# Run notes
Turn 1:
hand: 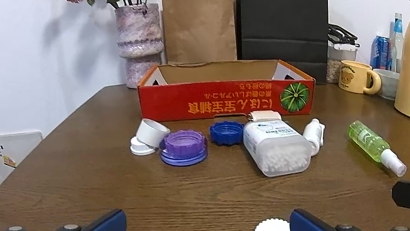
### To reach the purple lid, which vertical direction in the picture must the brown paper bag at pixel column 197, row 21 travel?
down

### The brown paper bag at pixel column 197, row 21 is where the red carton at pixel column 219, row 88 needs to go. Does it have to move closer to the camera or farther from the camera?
farther

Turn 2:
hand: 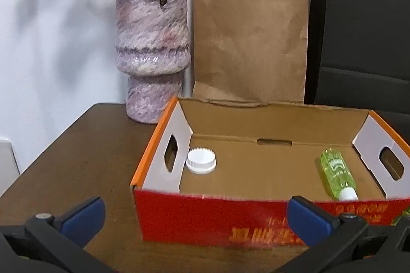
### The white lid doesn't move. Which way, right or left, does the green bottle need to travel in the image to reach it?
left

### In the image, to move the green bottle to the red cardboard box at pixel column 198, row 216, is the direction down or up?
down

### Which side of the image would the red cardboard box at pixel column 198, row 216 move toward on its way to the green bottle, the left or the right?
right

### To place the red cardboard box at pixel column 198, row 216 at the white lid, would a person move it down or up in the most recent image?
up

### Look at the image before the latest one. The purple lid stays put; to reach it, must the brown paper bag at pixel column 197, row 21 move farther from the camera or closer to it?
closer

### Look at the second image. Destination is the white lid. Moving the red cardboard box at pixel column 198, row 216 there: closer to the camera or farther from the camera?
farther

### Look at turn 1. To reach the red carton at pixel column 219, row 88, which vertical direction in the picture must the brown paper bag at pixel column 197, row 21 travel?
down

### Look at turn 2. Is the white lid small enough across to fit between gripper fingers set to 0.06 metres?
yes

